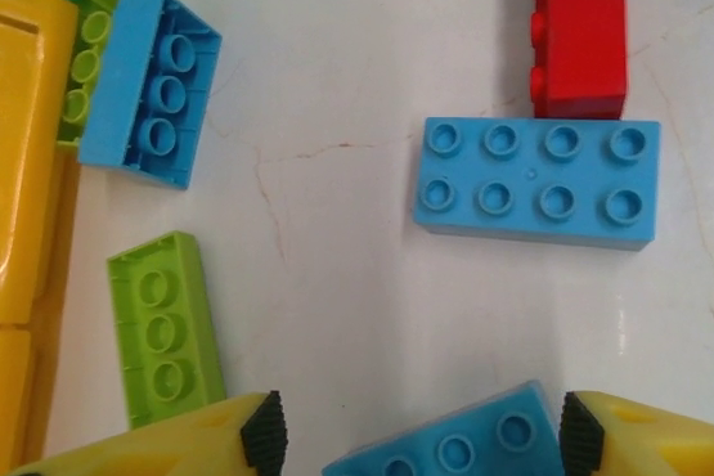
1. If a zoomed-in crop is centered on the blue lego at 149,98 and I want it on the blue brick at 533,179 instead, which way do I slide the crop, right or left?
right
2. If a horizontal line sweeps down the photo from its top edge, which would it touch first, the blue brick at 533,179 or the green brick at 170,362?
the blue brick
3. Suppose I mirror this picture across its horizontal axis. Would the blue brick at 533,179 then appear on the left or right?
right
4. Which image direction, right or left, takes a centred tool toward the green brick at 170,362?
left
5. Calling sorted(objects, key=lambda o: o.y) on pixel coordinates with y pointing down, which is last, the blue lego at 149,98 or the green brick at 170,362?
the green brick
